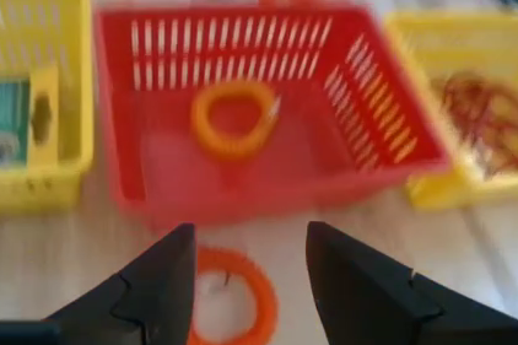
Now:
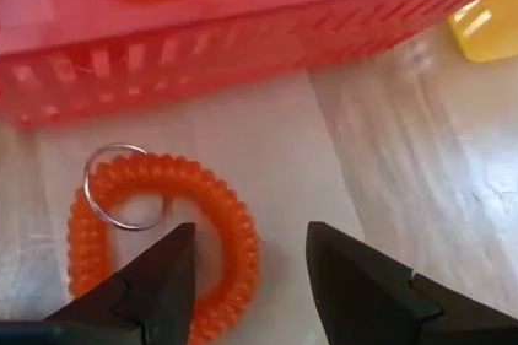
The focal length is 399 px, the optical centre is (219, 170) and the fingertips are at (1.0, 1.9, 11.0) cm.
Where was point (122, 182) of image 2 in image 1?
[205, 263]
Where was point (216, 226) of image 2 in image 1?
[255, 293]
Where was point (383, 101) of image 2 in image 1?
[362, 230]
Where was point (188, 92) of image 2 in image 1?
[245, 216]
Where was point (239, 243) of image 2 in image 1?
[267, 303]
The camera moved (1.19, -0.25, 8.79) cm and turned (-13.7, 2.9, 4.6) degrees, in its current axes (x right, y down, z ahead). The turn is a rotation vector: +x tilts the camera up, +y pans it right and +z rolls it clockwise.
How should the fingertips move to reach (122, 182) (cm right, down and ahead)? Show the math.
Same point in image 1: (205, 263)
Lens distortion: small
With the camera's turn undone = (205, 263) rotated by (13.7, -2.9, -4.6) degrees = (189, 168)
Parallax in x = 189 − 122 = 67 px
Pixels from centre = 189 − 219 = -30 px
Depth = (focal length × move right − pixels from centre × move ahead) ÷ parallax = (399 × 1.19 − (-30) × 8.79) ÷ 67 = (474.81 − (-263.7)) ÷ 67 = 738.51 ÷ 67 = 11.0 cm
Right of the camera = (x − centre x) × depth ÷ focal length = (122 − 219) × 11.0 ÷ 399 = -2.7 cm
Down from the camera = (y − centre y) × depth ÷ focal length = (182 − 170) × 11.0 ÷ 399 = 0.3 cm
From the fingertips = (right, down, depth) − fingertips = (-2.7, 0.3, 11.0) − (1.0, 1.9, 11.0) = (-3.7, -1.6, 0.0) cm
Would the fingertips close on that exact spot? maybe
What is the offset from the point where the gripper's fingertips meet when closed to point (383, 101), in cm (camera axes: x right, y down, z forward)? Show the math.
Same point in image 1: (362, 230)
Lens distortion: small
With the camera's turn undone = (362, 230) rotated by (13.7, -2.9, -4.6) degrees = (339, 123)
Parallax in x = 339 − 383 = -44 px
Pixels from centre = 339 − 219 = 120 px
Depth = (focal length × move right − pixels from centre × move ahead) ÷ parallax = (399 × 1.19 − 120 × 8.79) ÷ (-44) = (474.81 − 1054.8) ÷ (-44) = -579.99 ÷ (-44) = 13.2 cm
Right of the camera = (x − centre x) × depth ÷ focal length = (383 − 219) × 13.2 ÷ 399 = 5.4 cm
Down from the camera = (y − centre y) × depth ÷ focal length = (101 − 170) × 13.2 ÷ 399 = -2.3 cm
From the fingertips = (right, down, depth) − fingertips = (5.4, -2.3, 13.2) − (1.0, 1.9, 11.0) = (4.4, -4.2, 2.2) cm
Would the fingertips close on that exact spot? no
